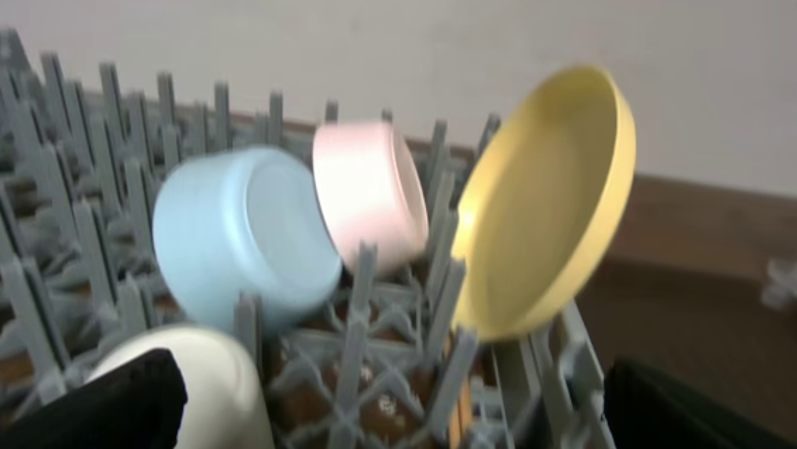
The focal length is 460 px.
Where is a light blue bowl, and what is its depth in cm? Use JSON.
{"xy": [241, 240], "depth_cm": 22.6}
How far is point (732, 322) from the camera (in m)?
0.404
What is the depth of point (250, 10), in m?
0.535
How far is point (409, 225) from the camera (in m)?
0.302
